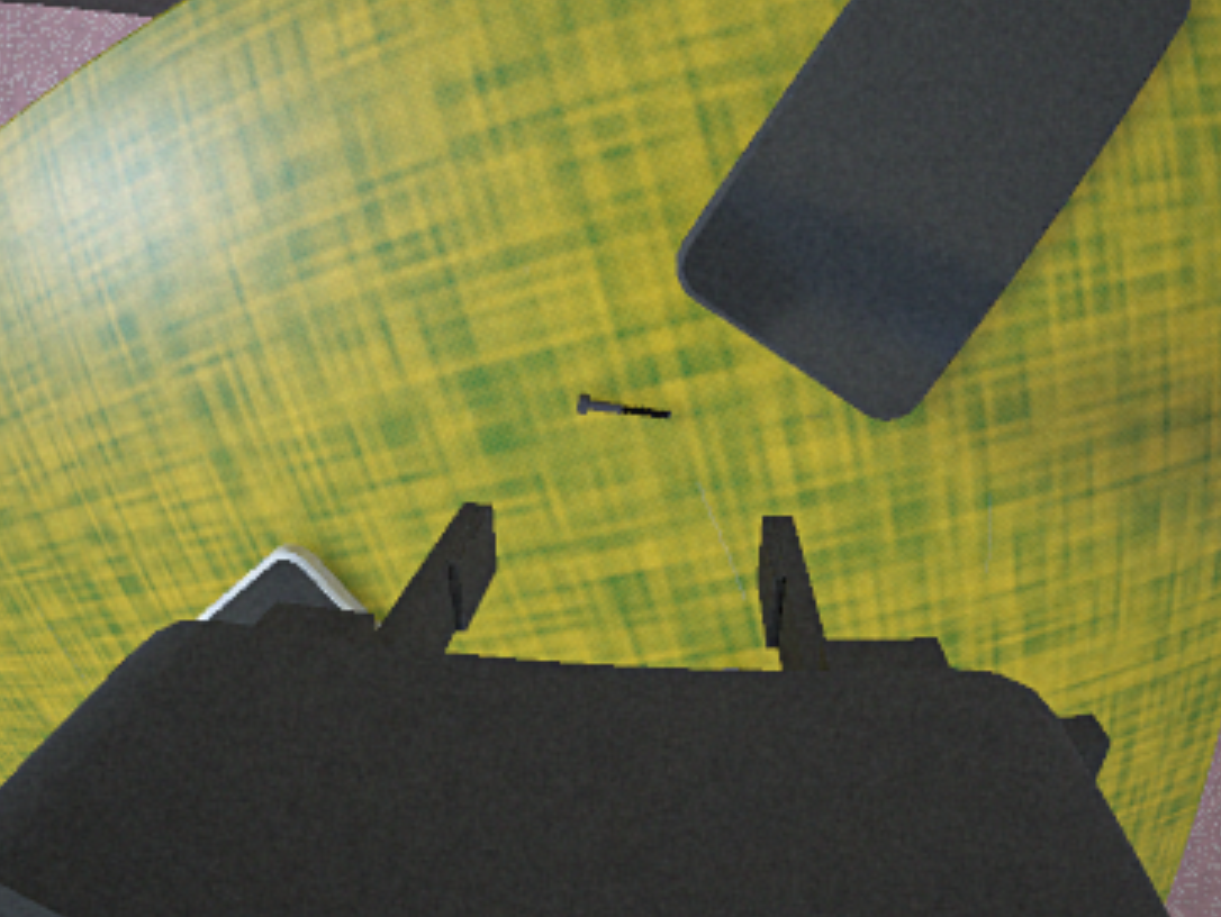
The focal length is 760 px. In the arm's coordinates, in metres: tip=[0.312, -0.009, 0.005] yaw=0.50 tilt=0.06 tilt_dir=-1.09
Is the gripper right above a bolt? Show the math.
Bolt: pixel (618, 409)
Where the gripper would land: (653, 391)
Error right in the picture ≈ -0.009 m
Error up in the picture ≈ -0.004 m
Picture right, in the arm's axes = (cos(yaw), sin(yaw)) = (cos(0.50), sin(0.50)) = (0.878, 0.479)
Picture up, in the arm's axes = (-sin(yaw), cos(yaw)) = (-0.479, 0.878)
Move = error right × picture right + error up × picture up = -0.009 × (0.878, 0.479) + (-0.004) × (-0.479, 0.878) = (-0.006, -0.008) m
Goal = tip + move = (0.312, -0.009) + (-0.006, -0.008) = (0.306, -0.017) m
Distance to move = √((-0.006)² + (-0.008)²) = 0.010 m
Lined up (within 0.02 m)? 0.010 < 0.02, so yes
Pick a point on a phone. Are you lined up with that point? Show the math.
Phone: pixel (939, 126)
Where the gripper would land: (653, 391)
Error right in the picture ≈ 0.068 m
Error up in the picture ≈ 0.074 m
Picture right, in the arm's axes = (cos(yaw), sin(yaw)) = (cos(0.50), sin(0.50)) = (0.878, 0.479)
Picture up, in the arm's axes = (-sin(yaw), cos(yaw)) = (-0.479, 0.878)
Move = error right × picture right + error up × picture up = 0.068 × (0.878, 0.479) + 0.074 × (-0.479, 0.878) = (0.024, 0.098) m
Goal = tip + move = (0.312, -0.009) + (0.024, 0.098) = (0.336, 0.089) m
Distance to move = √(0.024² + 0.098²) = 0.101 m
Lined up (within 0.02 m)? 0.101 ≥ 0.02, so no
